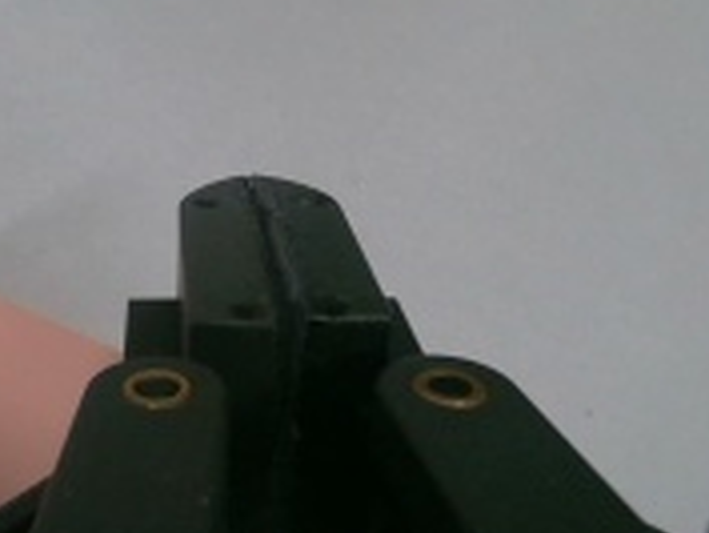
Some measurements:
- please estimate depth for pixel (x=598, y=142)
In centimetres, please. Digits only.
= 20.5
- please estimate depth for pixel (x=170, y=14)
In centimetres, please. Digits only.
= 17.0
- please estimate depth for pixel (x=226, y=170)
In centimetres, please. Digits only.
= 15.8
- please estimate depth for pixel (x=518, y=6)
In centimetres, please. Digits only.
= 21.8
